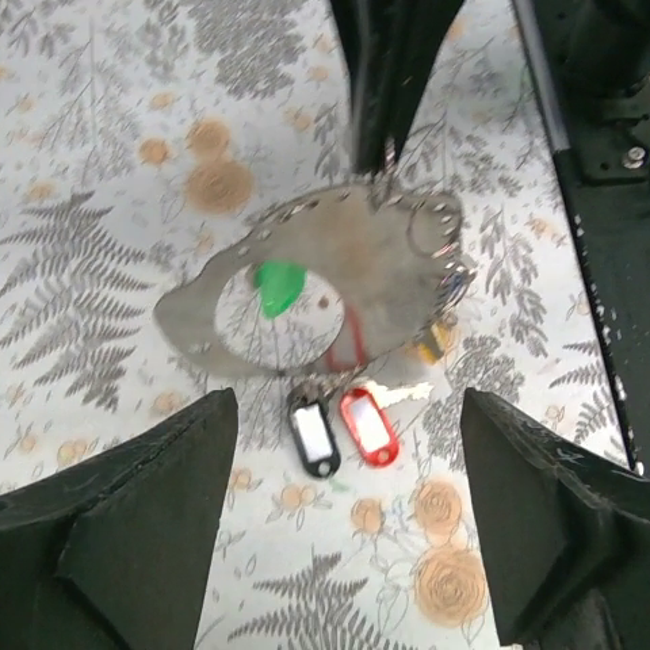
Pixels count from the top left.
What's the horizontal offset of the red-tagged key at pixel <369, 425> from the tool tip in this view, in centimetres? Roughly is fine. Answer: It comes to 1 centimetre to the right.
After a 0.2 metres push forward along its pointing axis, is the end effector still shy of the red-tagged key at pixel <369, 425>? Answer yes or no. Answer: No.
